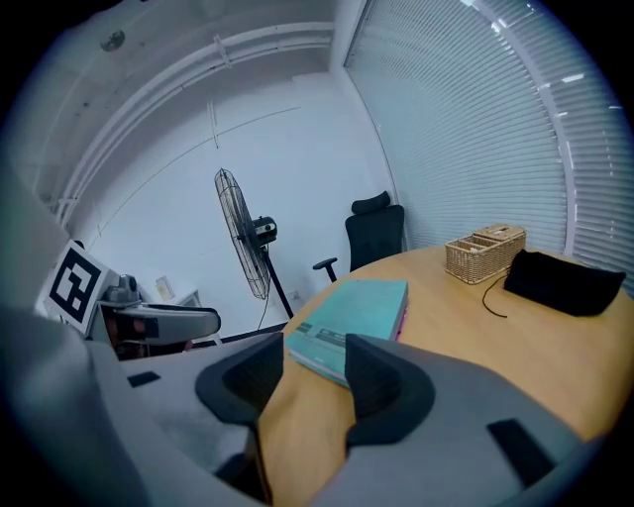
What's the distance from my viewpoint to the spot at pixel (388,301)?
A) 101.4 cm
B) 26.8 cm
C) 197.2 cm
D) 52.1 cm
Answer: B)
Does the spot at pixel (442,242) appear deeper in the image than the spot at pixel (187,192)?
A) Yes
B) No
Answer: B)
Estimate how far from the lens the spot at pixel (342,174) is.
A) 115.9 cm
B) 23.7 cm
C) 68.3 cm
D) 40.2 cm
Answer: A)
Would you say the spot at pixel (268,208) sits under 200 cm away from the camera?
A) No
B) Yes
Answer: B)
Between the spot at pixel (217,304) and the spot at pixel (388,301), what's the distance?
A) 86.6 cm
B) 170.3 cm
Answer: B)
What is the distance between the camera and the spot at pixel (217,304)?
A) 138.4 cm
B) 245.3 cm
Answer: A)
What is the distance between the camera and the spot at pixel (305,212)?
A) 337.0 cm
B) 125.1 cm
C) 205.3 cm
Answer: B)
